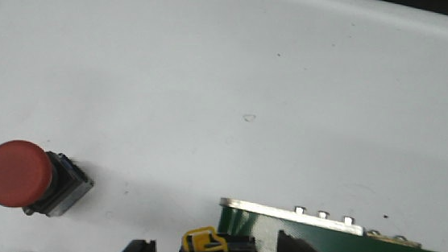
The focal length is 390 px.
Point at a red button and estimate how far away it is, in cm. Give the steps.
Position in the image: (16, 169)
Opposite edges: (16, 140), (16, 206)
Size in pixels = 206 - 140 = 66 px
Physical size ~ 3.7 cm
Depth = focal length * physical size / size in pixels = 390 * 3.7 / 66 = 21.9 cm
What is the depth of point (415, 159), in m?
0.301
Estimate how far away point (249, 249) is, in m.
0.116
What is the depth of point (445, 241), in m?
0.291
